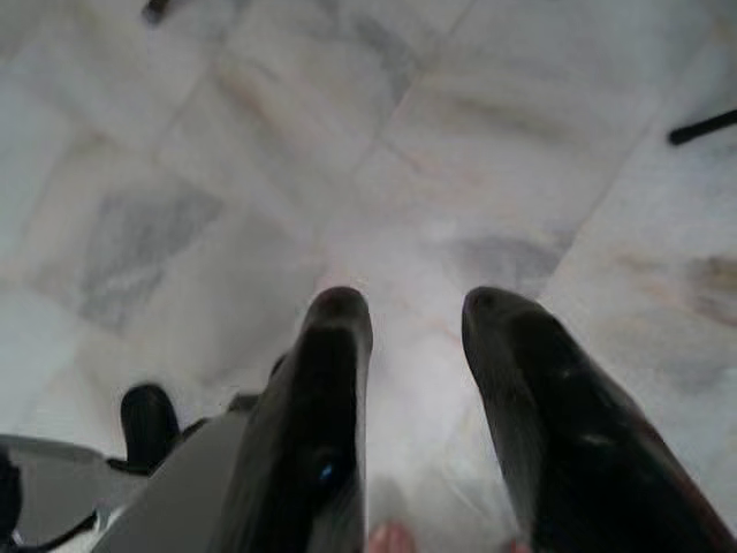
* **distance camera to point (658, 313):** 65.4 centimetres
* **point (204, 111) distance from lens:** 68.5 centimetres
* **point (712, 349) depth:** 65.0 centimetres
* **distance camera to point (521, 133):** 67.3 centimetres
